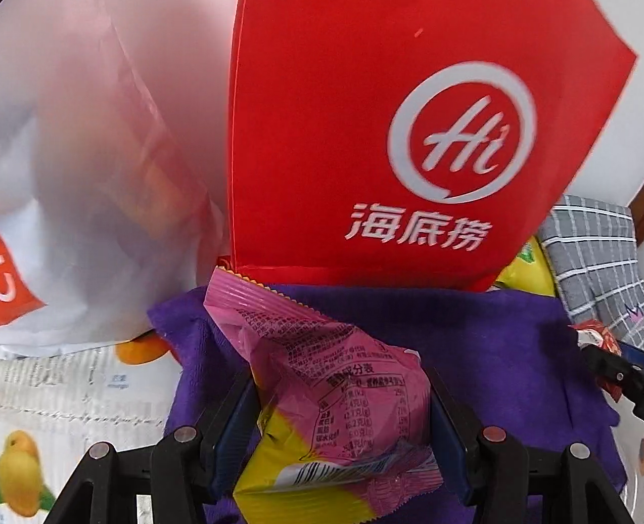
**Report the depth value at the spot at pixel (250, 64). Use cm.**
10.0 cm.

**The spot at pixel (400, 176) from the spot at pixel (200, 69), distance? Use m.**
0.156 m.

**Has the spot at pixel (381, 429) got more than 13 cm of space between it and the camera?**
No.

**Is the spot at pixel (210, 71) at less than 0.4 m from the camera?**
Yes.

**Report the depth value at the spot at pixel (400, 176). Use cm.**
15.1 cm.

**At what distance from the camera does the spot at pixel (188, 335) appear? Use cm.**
16.7 cm.

